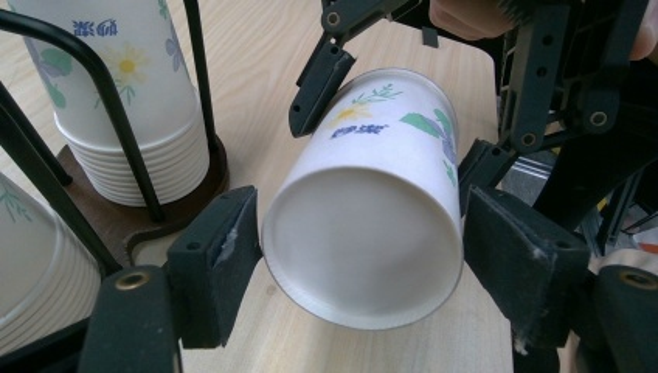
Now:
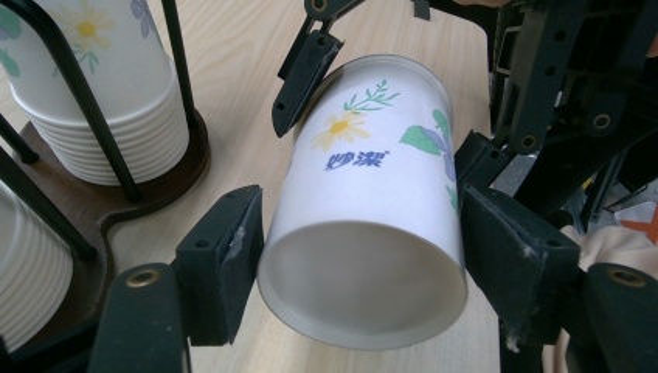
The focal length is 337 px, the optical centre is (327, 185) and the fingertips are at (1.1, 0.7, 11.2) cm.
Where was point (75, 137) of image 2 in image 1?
[108, 161]
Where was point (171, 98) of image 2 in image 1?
[195, 125]
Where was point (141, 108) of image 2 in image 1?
[170, 134]
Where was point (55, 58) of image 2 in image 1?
[98, 88]
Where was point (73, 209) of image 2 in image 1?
[102, 228]
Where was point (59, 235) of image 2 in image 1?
[91, 253]
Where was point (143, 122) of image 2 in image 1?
[170, 147]
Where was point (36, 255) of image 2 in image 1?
[71, 273]
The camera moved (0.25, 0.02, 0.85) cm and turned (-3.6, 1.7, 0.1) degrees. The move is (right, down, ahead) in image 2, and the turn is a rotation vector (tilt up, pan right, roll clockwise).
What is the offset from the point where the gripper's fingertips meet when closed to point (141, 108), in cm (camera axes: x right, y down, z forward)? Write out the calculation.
In image 1: (170, 134)
Lens distortion: small
Corrected for the turn = (170, 134) rotated by (3.6, -1.7, -0.1) degrees = (156, 111)
Shift in x = 156 - 141 = 15 px
Pixels from centre = 156 - 327 = -171 px
Depth = (focal length × move right - pixels from centre × move ahead) / shift = (337 × 0.25 - (-171) × 0.85) / 15 = (84.25 - (-145.35)) / 15 = 229.6 / 15 = 15.3 cm
Right of the camera = (x - centre x) × depth / focal length = (141 - 327) × 15.3 / 337 = -8.4 cm
Down from the camera = (y - centre y) × depth / focal length = (108 - 185) × 15.3 / 337 = -3.5 cm
Offset = (right, down, depth) - fingertips = (-8.4, -3.5, 15.3) - (1.1, 0.7, 11.2) = (-9.5, -4.2, 4.1) cm
Would the fingertips close on that exact spot? no
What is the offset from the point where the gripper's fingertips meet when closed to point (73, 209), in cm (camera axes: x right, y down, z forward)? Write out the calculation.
In image 1: (102, 228)
Lens distortion: small
Corrected for the turn = (102, 228) rotated by (3.6, -1.7, -0.1) degrees = (89, 208)
Shift in x = 89 - 73 = 16 px
Pixels from centre = 89 - 327 = -238 px
Depth = (focal length × move right - pixels from centre × move ahead) / shift = (337 × 0.25 - (-238) × 0.85) / 16 = (84.25 - (-202.3)) / 16 = 286.55 / 16 = 17.9 cm
Right of the camera ≈ -13.7 cm
Down from the camera ≈ 1.3 cm
Offset = (right, down, depth) - fingertips = (-13.7, 1.3, 17.9) - (1.1, 0.7, 11.2) = (-14.8, 0.6, 6.7) cm
Would the fingertips close on that exact spot? no
